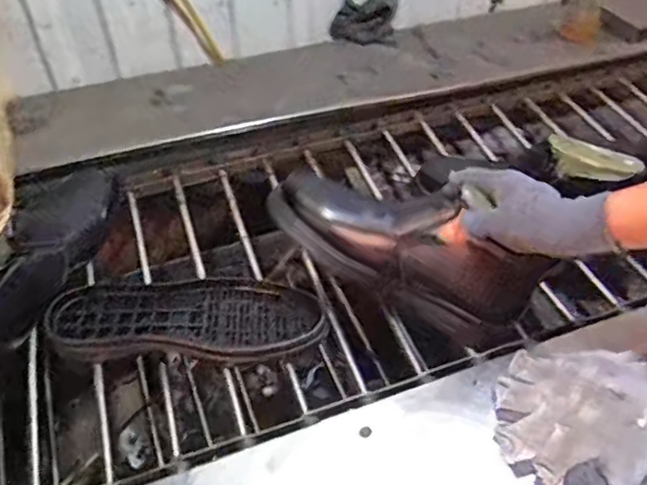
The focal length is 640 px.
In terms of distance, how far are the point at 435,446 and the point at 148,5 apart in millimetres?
790

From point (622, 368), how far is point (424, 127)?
51.5 centimetres

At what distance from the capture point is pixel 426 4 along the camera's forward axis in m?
1.141

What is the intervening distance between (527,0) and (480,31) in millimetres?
250

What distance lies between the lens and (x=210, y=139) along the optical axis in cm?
94.7

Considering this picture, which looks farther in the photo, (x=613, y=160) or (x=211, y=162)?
(x=211, y=162)

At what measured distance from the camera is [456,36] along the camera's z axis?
1117 millimetres

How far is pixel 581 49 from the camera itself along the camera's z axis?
112.0 cm

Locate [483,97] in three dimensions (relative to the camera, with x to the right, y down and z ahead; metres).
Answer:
(0.261, -0.237, 1.034)

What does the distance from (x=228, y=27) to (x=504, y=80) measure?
483 mm

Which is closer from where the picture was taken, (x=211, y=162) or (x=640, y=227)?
(x=640, y=227)

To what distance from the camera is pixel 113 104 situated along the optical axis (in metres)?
0.979

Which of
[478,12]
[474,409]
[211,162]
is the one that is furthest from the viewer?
[478,12]

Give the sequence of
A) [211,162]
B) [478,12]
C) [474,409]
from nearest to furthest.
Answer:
[474,409], [211,162], [478,12]

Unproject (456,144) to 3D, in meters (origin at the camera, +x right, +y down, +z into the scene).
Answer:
(0.230, -0.168, 1.091)

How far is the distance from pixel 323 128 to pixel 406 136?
0.145 meters

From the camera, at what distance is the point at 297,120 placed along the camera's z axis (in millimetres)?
959

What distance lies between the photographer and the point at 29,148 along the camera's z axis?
0.939 m

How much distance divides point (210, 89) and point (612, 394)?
74.8 cm

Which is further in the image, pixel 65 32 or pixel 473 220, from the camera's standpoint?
pixel 65 32

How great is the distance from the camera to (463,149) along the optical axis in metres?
1.090

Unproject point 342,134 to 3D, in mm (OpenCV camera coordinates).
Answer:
(30, -166, 988)

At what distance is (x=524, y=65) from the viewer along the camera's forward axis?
1.113 metres
